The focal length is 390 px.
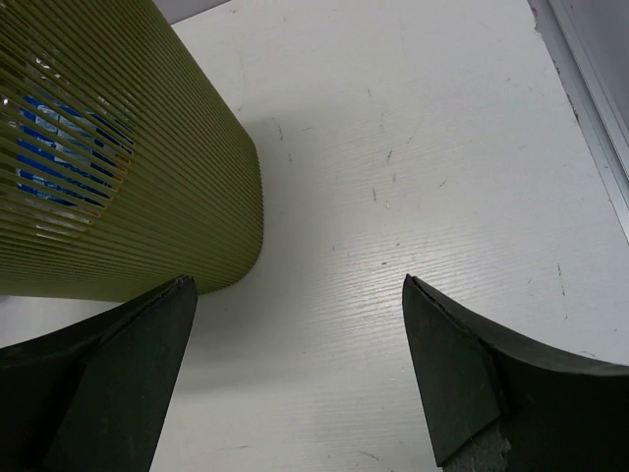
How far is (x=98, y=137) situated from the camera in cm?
19.5

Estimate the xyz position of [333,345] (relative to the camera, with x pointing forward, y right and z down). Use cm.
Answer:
(34.8, 1.7, 9.4)

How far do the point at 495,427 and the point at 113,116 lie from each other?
0.22 meters

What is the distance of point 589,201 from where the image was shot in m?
0.32

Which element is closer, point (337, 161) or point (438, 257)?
point (438, 257)

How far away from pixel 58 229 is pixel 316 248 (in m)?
0.23

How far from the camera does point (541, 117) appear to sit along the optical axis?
347mm

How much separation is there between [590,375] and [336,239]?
32.7cm

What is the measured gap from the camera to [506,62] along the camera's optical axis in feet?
1.22

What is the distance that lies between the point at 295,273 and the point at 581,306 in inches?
9.52

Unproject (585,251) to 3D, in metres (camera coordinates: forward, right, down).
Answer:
(0.307, 0.218, 0.008)

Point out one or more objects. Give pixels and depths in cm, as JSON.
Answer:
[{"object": "bin wall", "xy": [128, 167], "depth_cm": 21.4}]

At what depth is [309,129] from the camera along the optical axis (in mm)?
420

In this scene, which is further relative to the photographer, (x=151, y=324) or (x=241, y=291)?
(x=241, y=291)

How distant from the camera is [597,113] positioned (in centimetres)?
34.3

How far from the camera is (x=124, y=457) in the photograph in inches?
3.75

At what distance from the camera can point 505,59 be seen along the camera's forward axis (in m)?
0.37

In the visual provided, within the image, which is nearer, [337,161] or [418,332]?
[418,332]
